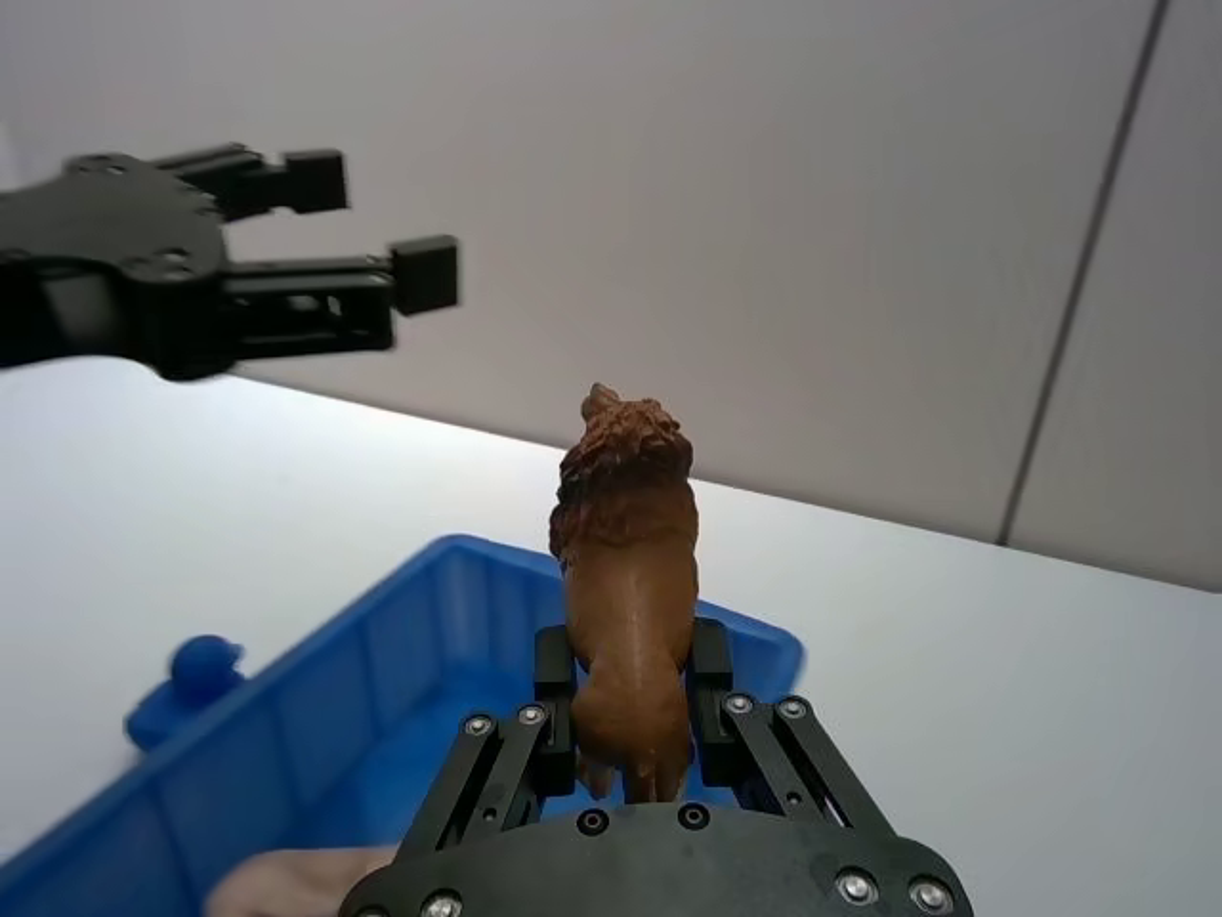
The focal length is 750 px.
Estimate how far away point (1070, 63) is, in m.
0.394
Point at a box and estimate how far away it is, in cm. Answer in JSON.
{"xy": [365, 633], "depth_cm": 31.5}
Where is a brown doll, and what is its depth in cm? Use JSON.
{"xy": [629, 554], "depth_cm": 16.6}
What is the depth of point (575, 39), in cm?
50.0
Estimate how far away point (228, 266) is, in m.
0.176
